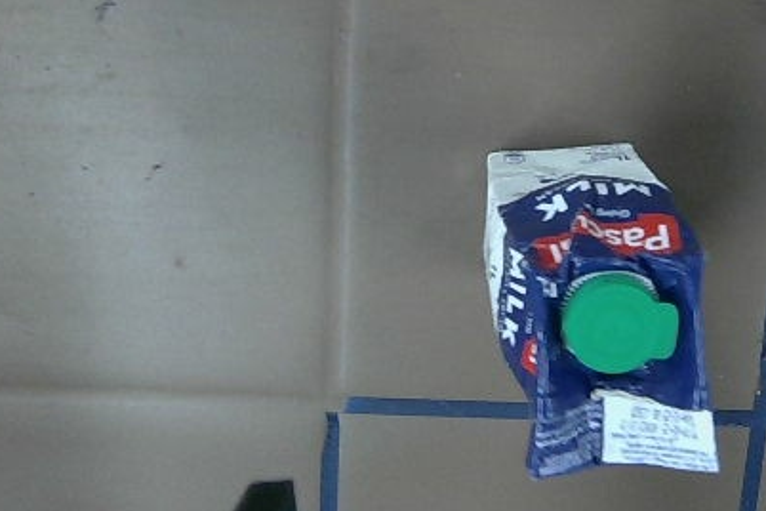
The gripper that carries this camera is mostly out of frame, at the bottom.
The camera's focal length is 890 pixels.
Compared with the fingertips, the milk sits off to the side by 2.3 cm right.
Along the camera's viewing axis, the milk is 27.7 cm out.
